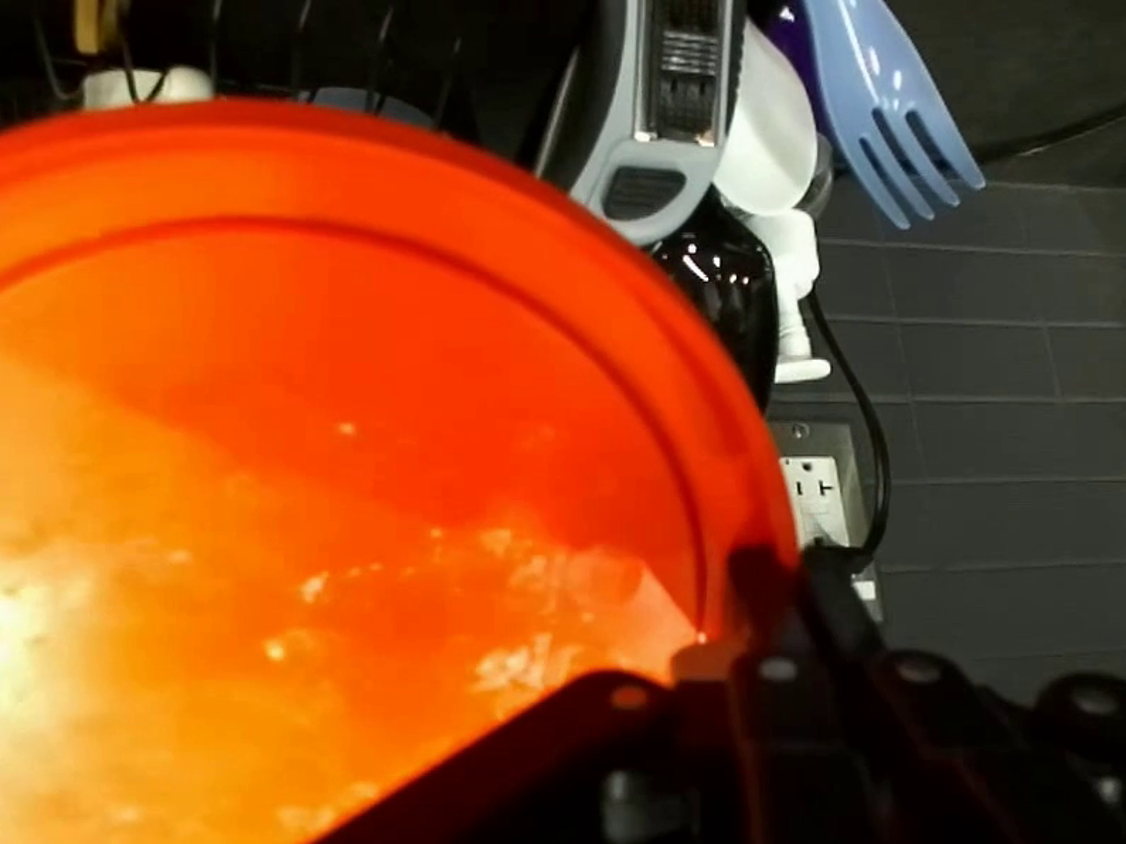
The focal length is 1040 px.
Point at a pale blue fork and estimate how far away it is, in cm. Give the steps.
Pixel: (893, 129)
Edges: (829, 129), (930, 75)
Size in pixels = √((930 - 829)² + (129 - 75)²) = 115 px
Actual size ≈ 2.4 cm
Distance = focal length · actual size / size in pixels = 1040 · 2.4 / 115 = 21.7 cm
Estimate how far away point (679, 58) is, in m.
0.226
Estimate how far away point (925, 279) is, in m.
0.572
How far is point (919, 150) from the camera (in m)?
0.236
